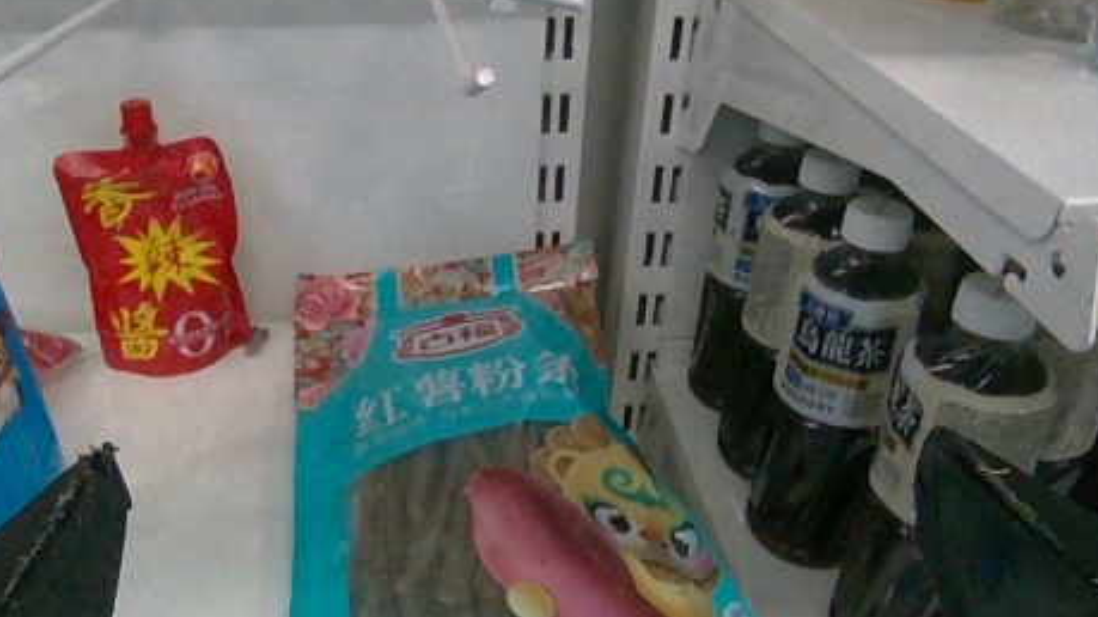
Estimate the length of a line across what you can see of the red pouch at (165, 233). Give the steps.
Actual size ~ 9.3 cm
Edges: (82, 257), (234, 215)
Size in the image = sqrt((234 - 82)**2 + (257 - 215)**2) = 158 px
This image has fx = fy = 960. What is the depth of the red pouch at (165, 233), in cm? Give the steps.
Distance from the camera = focal length * actual size / size in the image = 960 * 9.3 / 158 = 56.5 cm
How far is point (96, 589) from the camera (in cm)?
9.1
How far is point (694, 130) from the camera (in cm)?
60.3
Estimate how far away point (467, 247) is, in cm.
65.3
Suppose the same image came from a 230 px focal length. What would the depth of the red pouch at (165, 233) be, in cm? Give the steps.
Distance from the camera = focal length * actual size / size in the image = 230 * 9.3 / 158 = 13.5 cm
